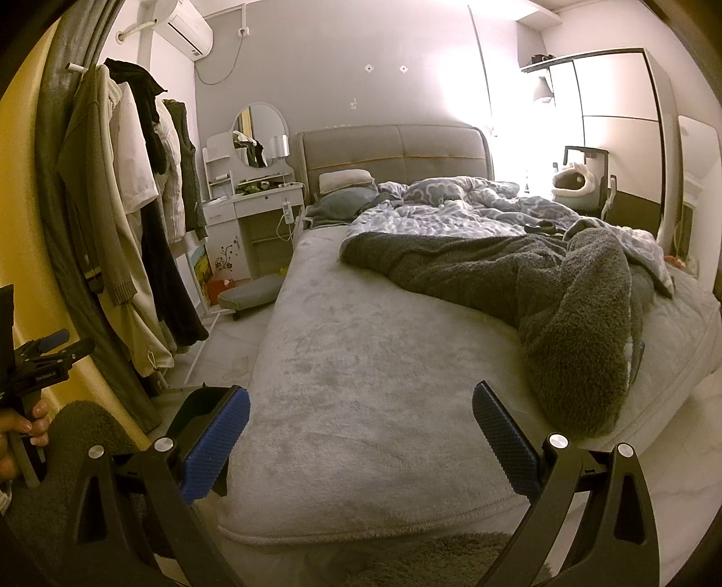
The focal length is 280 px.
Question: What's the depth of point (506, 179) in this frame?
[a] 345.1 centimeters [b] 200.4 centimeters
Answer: b

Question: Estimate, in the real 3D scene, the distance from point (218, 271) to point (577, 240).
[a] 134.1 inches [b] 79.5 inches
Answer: b

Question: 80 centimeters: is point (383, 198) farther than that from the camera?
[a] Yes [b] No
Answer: a

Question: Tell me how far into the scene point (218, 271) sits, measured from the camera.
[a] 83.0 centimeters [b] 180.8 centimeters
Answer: b

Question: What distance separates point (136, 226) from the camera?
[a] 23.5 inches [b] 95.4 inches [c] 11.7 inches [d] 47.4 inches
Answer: a

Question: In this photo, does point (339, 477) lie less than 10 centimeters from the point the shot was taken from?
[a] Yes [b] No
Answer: b

